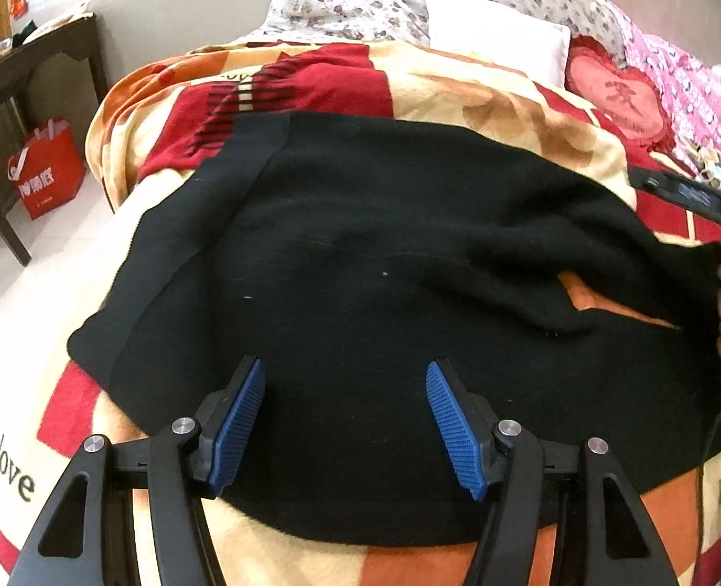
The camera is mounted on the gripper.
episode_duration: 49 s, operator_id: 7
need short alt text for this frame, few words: Gripper over black garment on a bed
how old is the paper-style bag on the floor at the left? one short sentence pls I can't tell its age from the photo.
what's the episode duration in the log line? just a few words 49 s
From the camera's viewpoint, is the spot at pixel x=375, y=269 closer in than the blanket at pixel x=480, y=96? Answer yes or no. Yes
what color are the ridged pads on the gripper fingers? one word Blue
